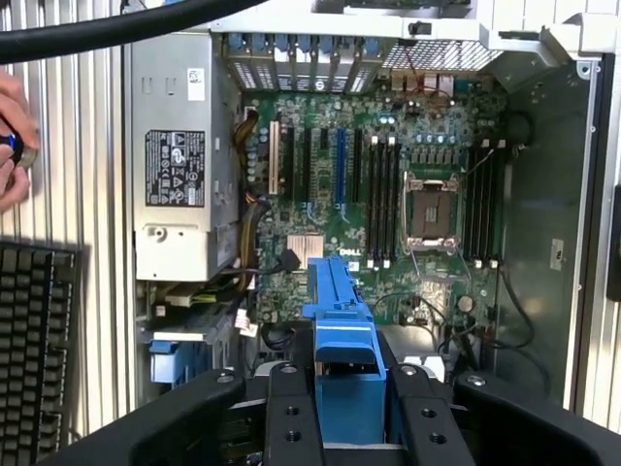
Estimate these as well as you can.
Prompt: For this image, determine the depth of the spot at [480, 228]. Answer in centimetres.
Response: 48 centimetres

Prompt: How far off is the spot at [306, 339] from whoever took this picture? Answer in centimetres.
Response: 14 centimetres

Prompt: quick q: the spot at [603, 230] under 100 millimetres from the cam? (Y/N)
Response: N

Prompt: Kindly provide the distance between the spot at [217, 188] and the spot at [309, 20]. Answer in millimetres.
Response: 162 millimetres

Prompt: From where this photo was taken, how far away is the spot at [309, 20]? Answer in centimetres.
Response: 31 centimetres

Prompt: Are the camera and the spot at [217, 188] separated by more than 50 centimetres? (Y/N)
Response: N

